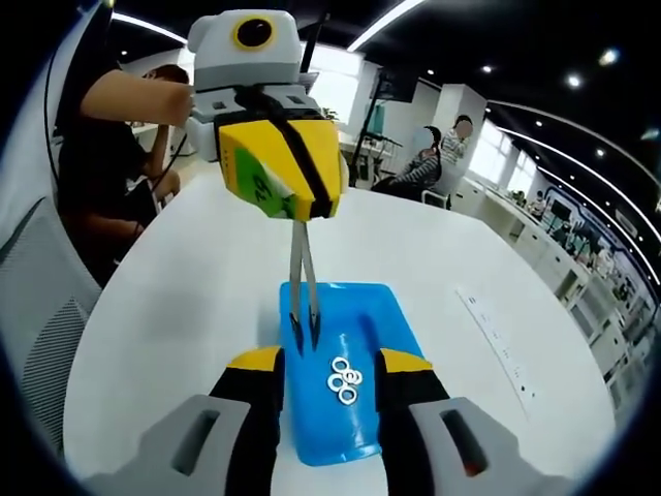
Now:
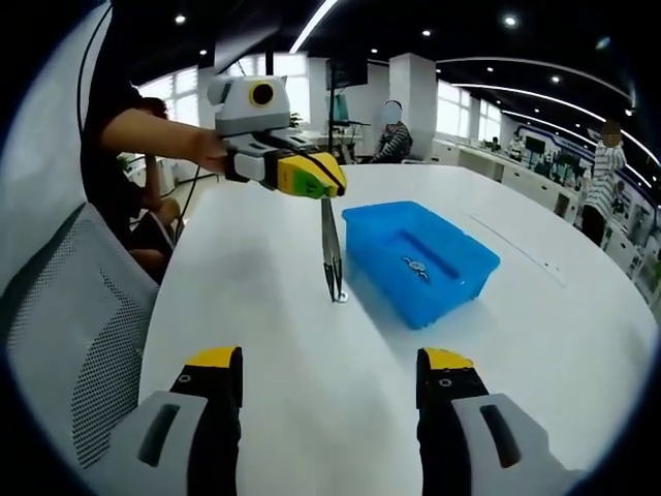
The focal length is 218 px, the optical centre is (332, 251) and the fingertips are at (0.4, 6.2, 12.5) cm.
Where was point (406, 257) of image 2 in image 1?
[343, 360]
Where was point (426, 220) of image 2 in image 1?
[390, 311]
